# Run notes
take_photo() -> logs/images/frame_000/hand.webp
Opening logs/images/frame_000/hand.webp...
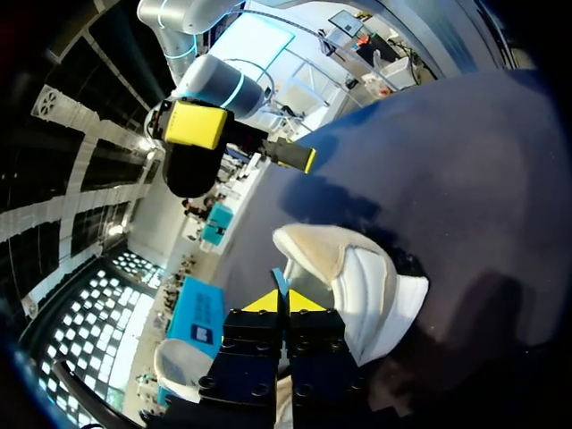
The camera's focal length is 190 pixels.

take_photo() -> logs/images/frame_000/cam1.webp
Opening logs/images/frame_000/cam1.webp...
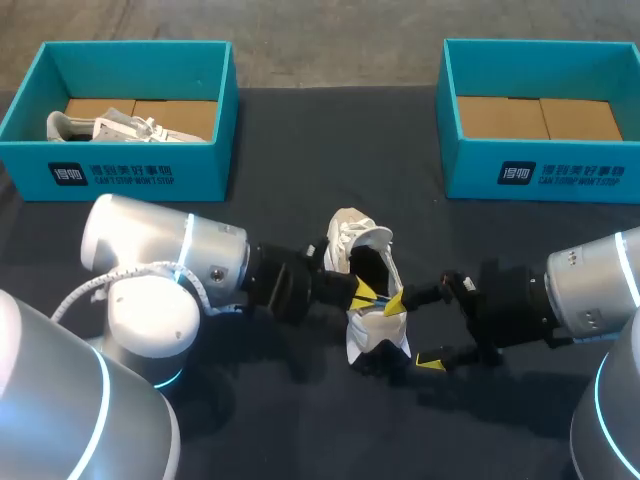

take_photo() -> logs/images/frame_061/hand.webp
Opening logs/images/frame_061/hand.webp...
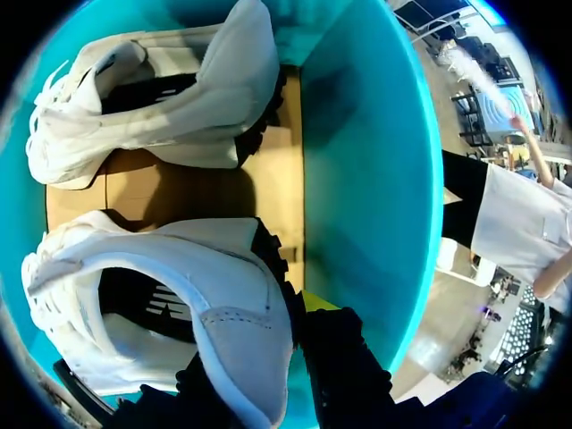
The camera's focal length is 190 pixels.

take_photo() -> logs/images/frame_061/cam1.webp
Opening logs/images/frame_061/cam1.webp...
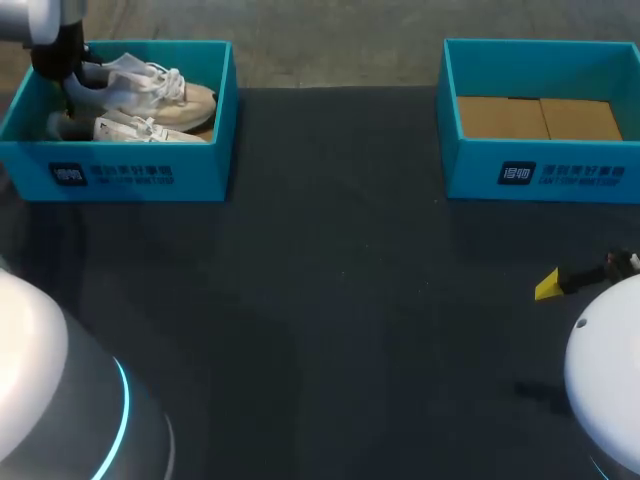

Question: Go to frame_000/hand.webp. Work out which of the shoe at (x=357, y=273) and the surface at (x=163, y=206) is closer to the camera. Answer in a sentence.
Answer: The shoe at (x=357, y=273) is the nearer one.

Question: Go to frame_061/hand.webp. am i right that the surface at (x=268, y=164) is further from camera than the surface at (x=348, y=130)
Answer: yes

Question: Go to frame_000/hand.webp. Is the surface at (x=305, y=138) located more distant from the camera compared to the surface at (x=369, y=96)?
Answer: no

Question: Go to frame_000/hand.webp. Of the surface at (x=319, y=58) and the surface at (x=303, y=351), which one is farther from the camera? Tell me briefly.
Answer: The surface at (x=319, y=58), I'd say.

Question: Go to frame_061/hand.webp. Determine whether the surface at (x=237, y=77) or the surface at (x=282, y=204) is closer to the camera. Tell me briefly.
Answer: Should be the surface at (x=237, y=77).

